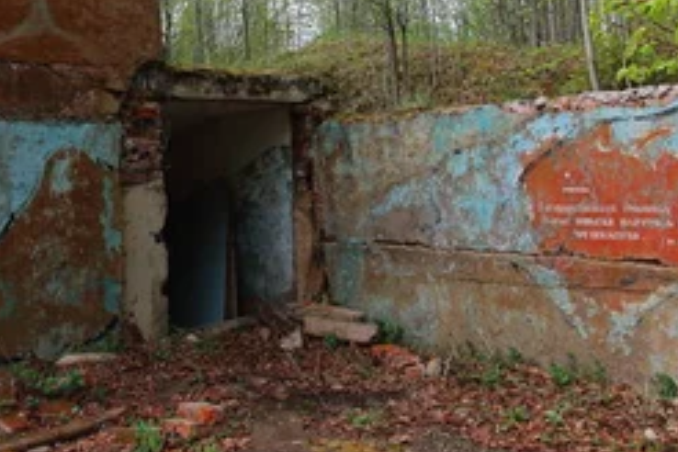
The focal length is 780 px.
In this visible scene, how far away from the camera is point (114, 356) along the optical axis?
18.9 feet

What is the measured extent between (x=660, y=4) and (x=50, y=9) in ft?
14.6

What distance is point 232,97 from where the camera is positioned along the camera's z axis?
670 centimetres

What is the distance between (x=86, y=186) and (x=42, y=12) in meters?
1.34

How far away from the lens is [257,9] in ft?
52.4

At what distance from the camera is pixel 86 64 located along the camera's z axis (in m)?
5.76

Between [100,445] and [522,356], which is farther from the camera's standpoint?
[522,356]

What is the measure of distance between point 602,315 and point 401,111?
224 centimetres

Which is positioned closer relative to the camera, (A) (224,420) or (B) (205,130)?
(A) (224,420)

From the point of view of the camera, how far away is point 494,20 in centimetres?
1499

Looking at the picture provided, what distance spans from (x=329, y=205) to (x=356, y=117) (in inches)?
33.4

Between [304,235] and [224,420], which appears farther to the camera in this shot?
[304,235]

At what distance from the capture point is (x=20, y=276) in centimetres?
542

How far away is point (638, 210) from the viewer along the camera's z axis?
5.23 m

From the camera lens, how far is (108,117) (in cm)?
591

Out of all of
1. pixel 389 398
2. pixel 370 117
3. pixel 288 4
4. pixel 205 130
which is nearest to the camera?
pixel 389 398

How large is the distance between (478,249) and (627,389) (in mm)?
1363

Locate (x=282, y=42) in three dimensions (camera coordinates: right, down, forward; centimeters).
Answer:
(-128, -399, 1682)

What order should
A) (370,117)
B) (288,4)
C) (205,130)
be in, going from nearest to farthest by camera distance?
(370,117) → (205,130) → (288,4)

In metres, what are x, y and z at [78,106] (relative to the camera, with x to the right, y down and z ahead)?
(-2.00, -0.91, 5.72)

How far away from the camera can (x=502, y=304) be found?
6.00 meters

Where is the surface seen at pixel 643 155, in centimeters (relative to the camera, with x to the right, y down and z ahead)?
(185, -45, 519)

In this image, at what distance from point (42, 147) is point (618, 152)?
393cm
